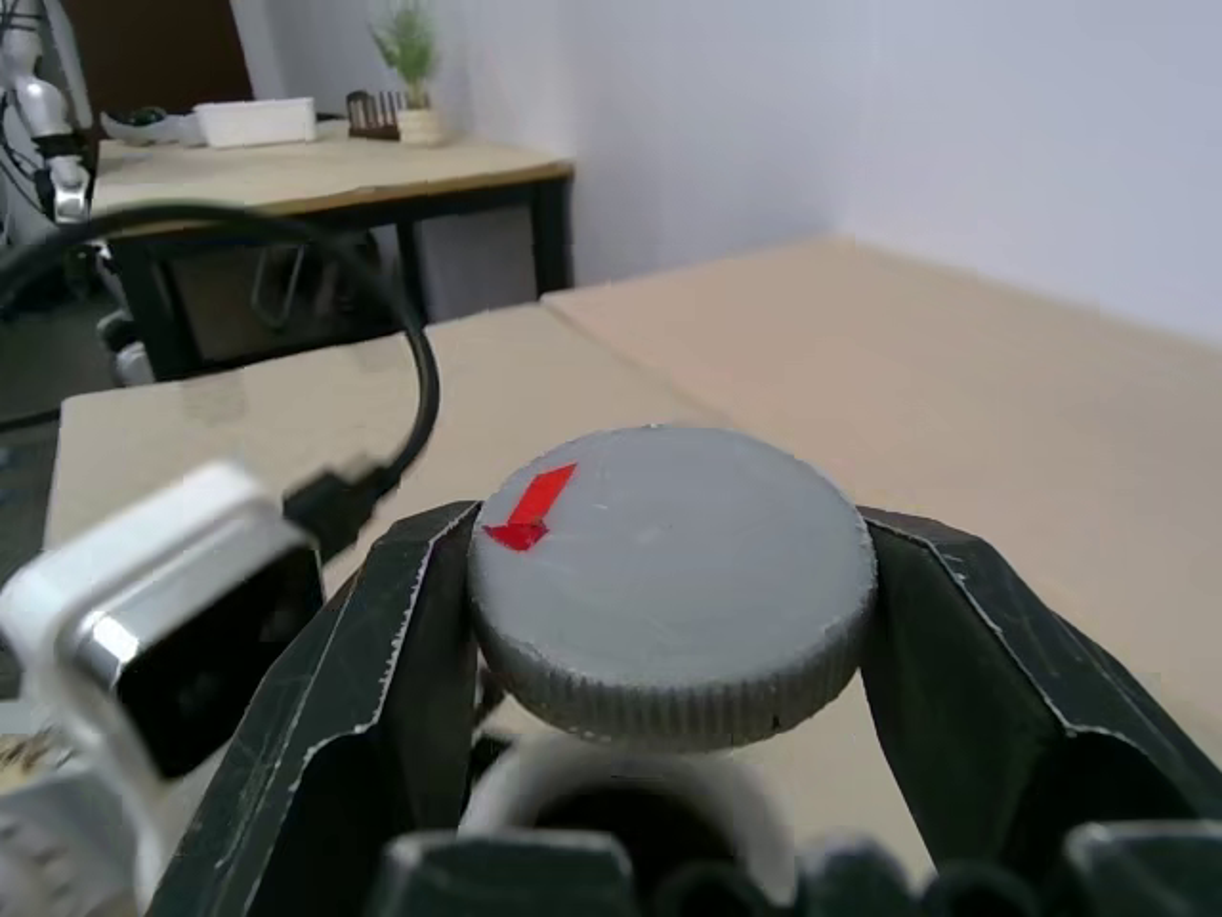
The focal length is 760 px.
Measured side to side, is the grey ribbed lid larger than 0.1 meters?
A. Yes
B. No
B.
